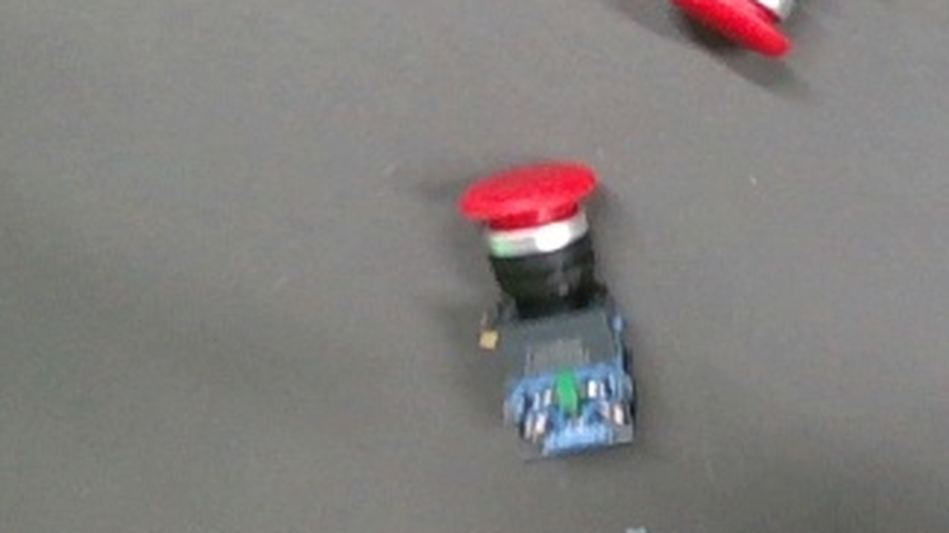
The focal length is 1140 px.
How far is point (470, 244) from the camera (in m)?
0.33
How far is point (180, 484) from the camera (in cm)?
35.0
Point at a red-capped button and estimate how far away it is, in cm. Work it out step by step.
Position in the image: (531, 197)
Edges: (460, 210), (595, 183)
Size in pixels = √((595 - 460)² + (210 - 183)²) = 138 px
True size ≈ 3.8 cm
Distance = focal length · true size / size in pixels = 1140 · 3.8 / 138 = 31.4 cm
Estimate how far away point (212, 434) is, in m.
0.35
